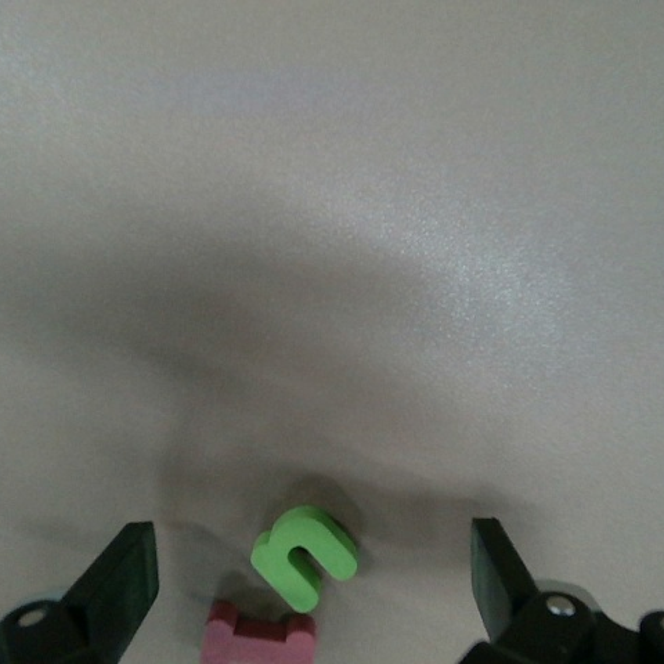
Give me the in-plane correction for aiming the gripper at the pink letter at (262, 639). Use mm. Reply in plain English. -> Translate 14 mm to the left and 24 mm down.
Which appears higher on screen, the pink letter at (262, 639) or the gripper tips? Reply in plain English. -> The gripper tips are higher in the frame.
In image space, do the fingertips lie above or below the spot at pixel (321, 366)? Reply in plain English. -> In the picture, the fingertips are below the spot at pixel (321, 366).
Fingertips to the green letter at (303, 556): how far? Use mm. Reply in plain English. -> Approximately 13 mm.
